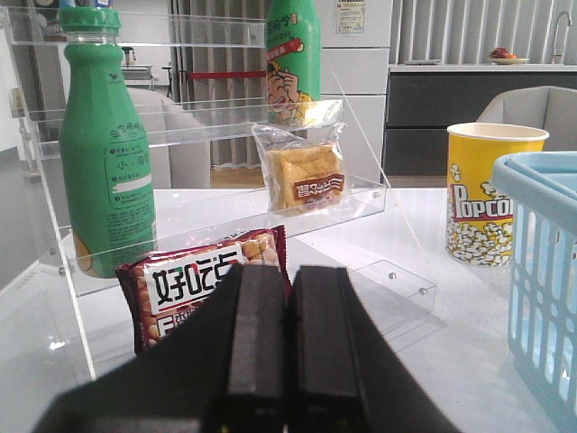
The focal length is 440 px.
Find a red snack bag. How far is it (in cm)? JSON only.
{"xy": [165, 286], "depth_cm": 33.0}
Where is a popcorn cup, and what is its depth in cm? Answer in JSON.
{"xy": [480, 212], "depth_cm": 57.7}
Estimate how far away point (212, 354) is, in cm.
7.5
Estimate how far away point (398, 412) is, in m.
0.066
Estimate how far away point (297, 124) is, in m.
0.521
